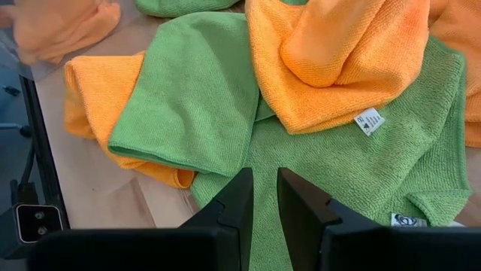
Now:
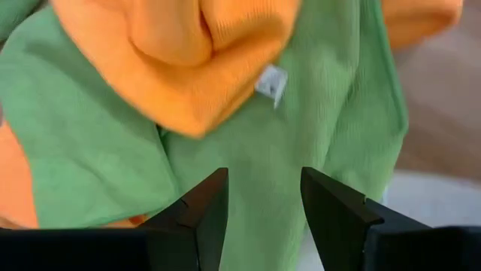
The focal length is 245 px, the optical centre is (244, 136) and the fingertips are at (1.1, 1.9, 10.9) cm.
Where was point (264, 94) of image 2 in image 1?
[359, 126]
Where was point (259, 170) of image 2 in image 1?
[333, 176]
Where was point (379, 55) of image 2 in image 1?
[454, 140]
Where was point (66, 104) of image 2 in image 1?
[198, 65]
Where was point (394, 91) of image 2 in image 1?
[460, 169]
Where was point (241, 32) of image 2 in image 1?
[368, 77]
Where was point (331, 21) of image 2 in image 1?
[427, 103]
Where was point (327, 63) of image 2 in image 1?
[415, 127]
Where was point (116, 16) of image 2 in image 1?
[276, 35]
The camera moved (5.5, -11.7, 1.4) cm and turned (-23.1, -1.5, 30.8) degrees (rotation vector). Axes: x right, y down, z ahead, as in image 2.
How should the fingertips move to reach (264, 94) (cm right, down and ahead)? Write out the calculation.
In image 1: (359, 126)
Lens distortion: small
Corrected for the turn = (359, 126) rotated by (23.1, 1.5, -30.8) degrees = (332, -50)
Disparity in y = -50 - 94 = -144 px
Pixels from centre = -50 - 136 = -186 px
Depth = (focal length * move down - pixels from centre * move ahead) / disparity = (245 * (-11.7) - (-186) * 1.4) / (-144) = (-2866.5 - (-260.4)) / (-144) = -2606.1 / (-144) = 18.1 cm
Right of the camera = (x - centre x) * depth / focal length = (264 - 244) * 18.1 / 245 = 1.5 cm
Down from the camera = (y - centre y) * depth / focal length = (94 - 136) * 18.1 / 245 = -3.1 cm
From the fingertips = (right, down, depth) - fingertips = (1.5, -3.1, 18.1) - (1.1, 1.9, 10.9) = (0.4, -5.0, 7.2) cm
Between the fingers? no
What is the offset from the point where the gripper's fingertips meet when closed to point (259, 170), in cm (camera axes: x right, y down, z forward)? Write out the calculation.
In image 1: (333, 176)
Lens distortion: small
Corrected for the turn = (333, 176) rotated by (23.1, 1.5, -30.8) degrees = (326, 23)
Disparity in y = 23 - 170 = -147 px
Pixels from centre = 23 - 136 = -113 px
Depth = (focal length * move down - pixels from centre * move ahead) / disparity = (245 * (-11.7) - (-113) * 1.4) / (-147) = (-2866.5 - (-158.2)) / (-147) = -2708.3 / (-147) = 18.4 cm
Right of the camera = (x - centre x) * depth / focal length = (259 - 244) * 18.4 / 245 = 1.1 cm
Down from the camera = (y - centre y) * depth / focal length = (170 - 136) * 18.4 / 245 = 2.6 cm
From the fingertips = (right, down, depth) - fingertips = (1.1, 2.6, 18.4) - (1.1, 1.9, 10.9) = (0.0, 0.7, 7.5) cm
Between the fingers? no
